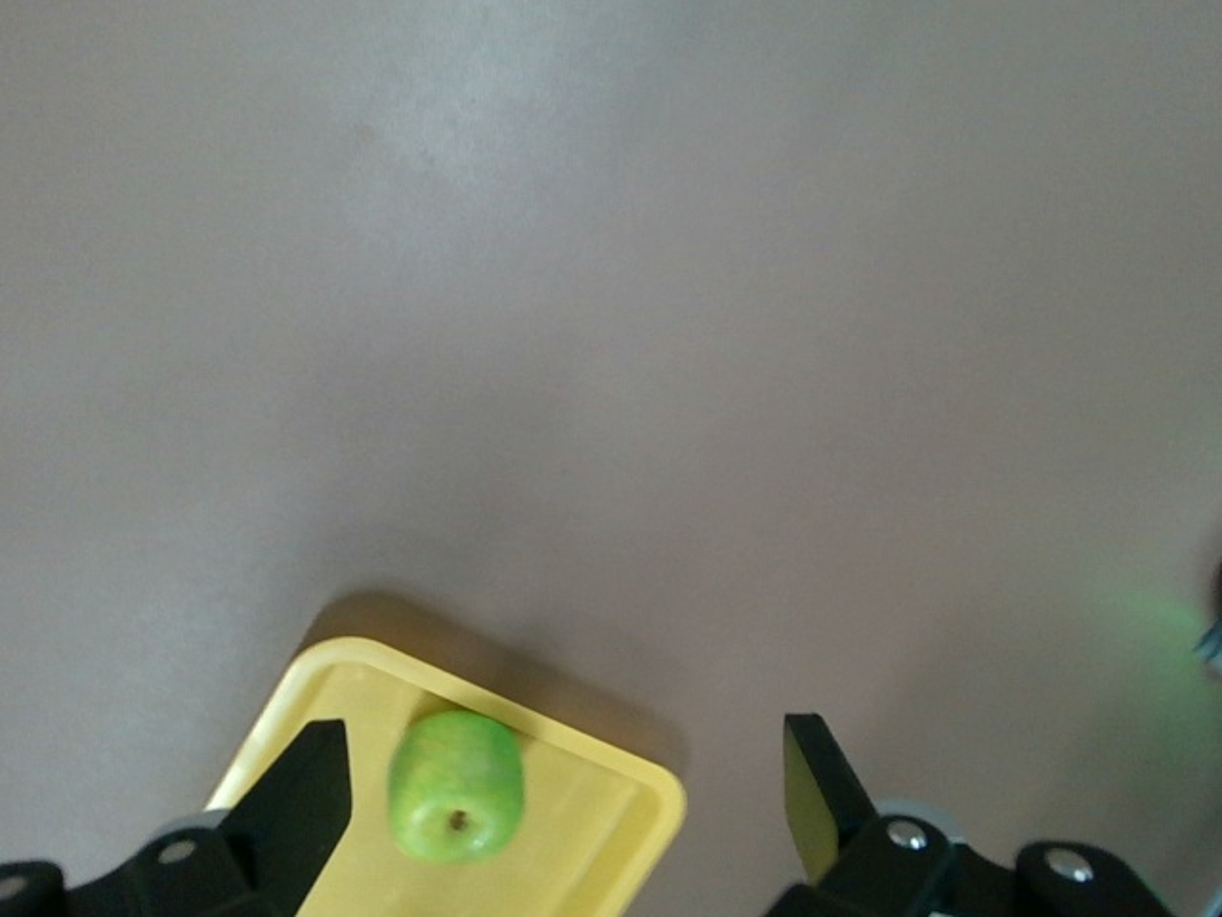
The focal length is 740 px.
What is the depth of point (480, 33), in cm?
36.8
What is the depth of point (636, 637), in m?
0.472
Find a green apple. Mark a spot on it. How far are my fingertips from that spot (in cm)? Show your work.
Where the fingertips would meet: at (566, 730), depth ≈ 16.4 cm
Green apple: at (455, 768), depth ≈ 39.5 cm
Forward = object depth - fingertip depth = 39.5 - 16.4 = 23.1 cm
Right of the fingertips ≈ -7.5 cm
Down from the fingertips ≈ 10.5 cm
Straight-line distance = sqrt(forward^2 + right^2 + down^2) = sqrt(23.1^2 + (-7.5)^2 + 10.5^2) = 26.5 cm
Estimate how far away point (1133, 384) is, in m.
0.511
